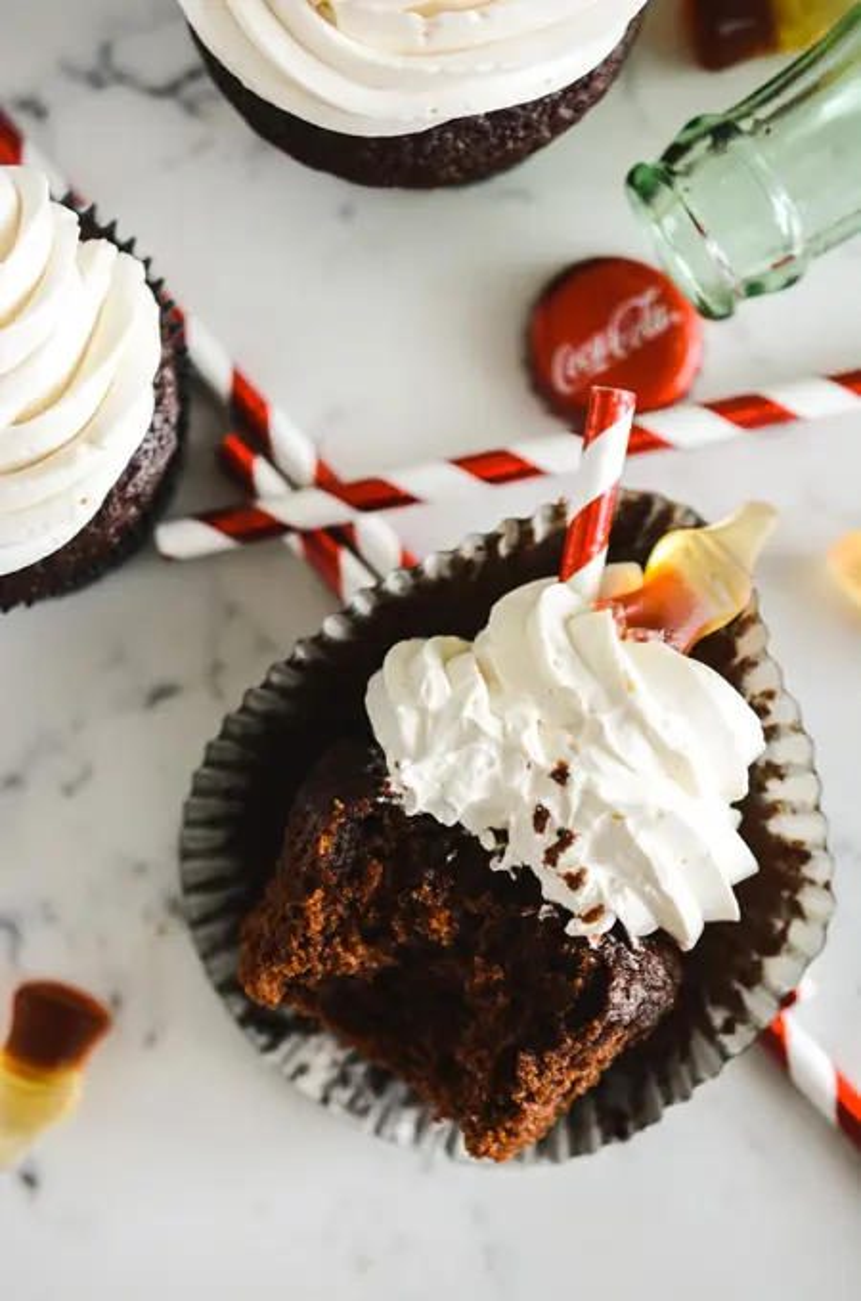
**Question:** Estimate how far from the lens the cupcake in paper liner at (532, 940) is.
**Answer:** 0.343 m, roughly.

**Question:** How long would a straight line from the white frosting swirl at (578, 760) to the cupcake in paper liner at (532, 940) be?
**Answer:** Somewhere around 0.031 m.

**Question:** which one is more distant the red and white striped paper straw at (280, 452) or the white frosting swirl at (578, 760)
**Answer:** That would be the red and white striped paper straw.

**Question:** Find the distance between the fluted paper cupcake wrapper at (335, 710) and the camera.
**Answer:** I'd estimate 0.373 m.

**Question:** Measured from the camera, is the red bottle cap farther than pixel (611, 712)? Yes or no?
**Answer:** yes

